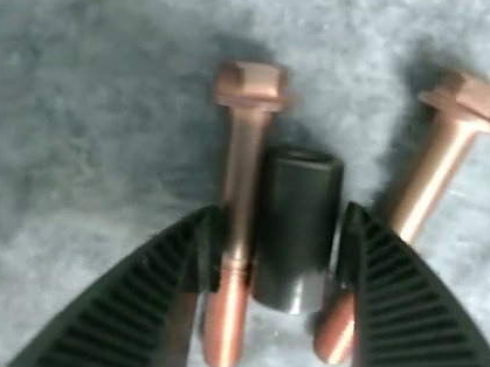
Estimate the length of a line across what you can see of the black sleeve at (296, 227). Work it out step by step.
Physical size ≈ 3.5 cm
Edges: (289, 313), (304, 149)
Apparent size = √((304 - 289)² + (313 - 149)²) = 165 px
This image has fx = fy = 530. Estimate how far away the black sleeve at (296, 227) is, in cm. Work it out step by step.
Depth = focal length × physical size / apparent size = 530 × 3.5 / 165 = 11.2 cm
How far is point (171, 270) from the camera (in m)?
0.098
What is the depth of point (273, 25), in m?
0.118
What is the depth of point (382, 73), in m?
0.119
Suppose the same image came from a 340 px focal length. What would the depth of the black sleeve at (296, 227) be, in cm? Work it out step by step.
Depth = focal length × physical size / apparent size = 340 × 3.5 / 165 = 7.2 cm
